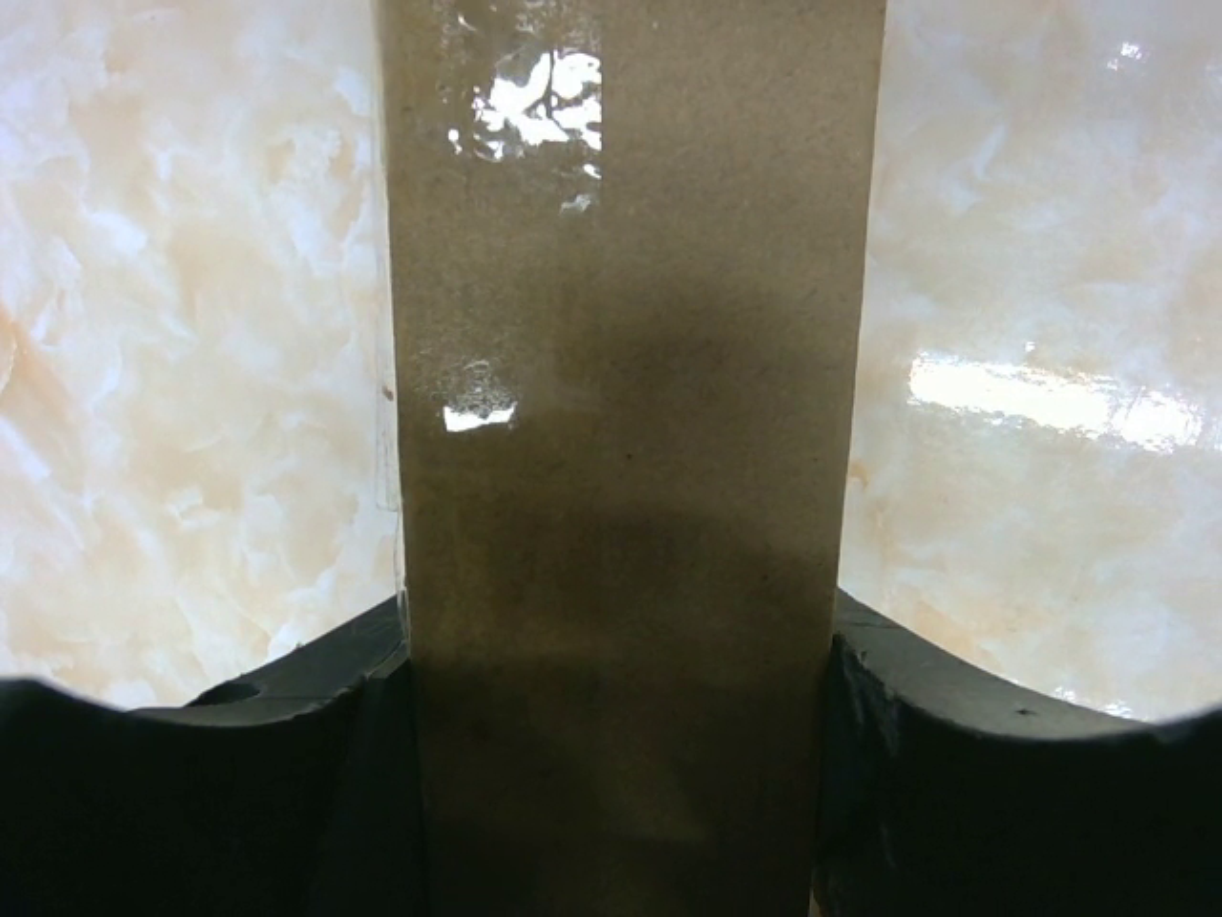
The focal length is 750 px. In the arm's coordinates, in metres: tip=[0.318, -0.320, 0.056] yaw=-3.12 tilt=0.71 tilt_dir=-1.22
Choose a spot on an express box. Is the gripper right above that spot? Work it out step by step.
Express box: at (629, 459)
Spot straight below the gripper: (625, 555)
Gap right in the picture ≈ 0.019 m
Gap up in the picture ≈ 0.033 m
Picture right, in the arm's axes = (cos(yaw), sin(yaw)) = (cos(-3.12), sin(-3.12)) = (-1.000, -0.022)
Picture up, in the arm's axes = (-sin(yaw), cos(yaw)) = (0.022, -1.000)
Move = gap right × picture right + gap up × picture up = 0.019 × (-1.000, -0.022) + 0.033 × (0.022, -1.000) = (-0.018, -0.033) m
New position = tip + move = (0.318, -0.320) + (-0.018, -0.033) = (0.300, -0.353) m
Length of the move = √((-0.018)² + (-0.033)²) = 0.038 m
Lined up (within 0.02 m)? 0.038 ≥ 0.02, so no
